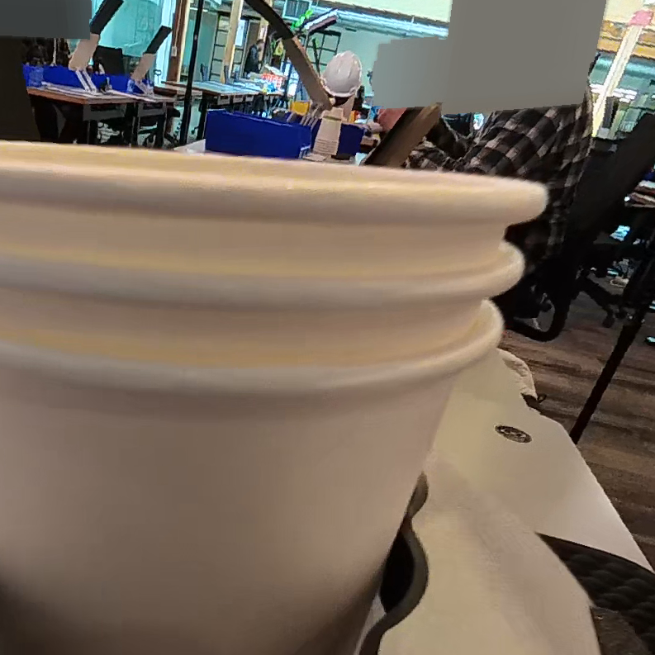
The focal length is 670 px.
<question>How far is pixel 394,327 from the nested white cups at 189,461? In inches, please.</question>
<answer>approx. 1.0in</answer>
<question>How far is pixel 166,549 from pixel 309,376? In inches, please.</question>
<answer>approx. 1.0in</answer>
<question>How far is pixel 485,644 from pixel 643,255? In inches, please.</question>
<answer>approx. 212.8in</answer>
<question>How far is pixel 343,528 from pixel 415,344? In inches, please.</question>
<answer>approx. 0.9in</answer>
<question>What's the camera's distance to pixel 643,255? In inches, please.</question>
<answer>approx. 201.6in</answer>
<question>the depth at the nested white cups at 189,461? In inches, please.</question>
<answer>approx. 2.7in</answer>
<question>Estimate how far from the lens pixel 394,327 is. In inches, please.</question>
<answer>approx. 2.8in</answer>
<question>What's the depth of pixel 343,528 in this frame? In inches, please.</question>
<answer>approx. 3.2in</answer>
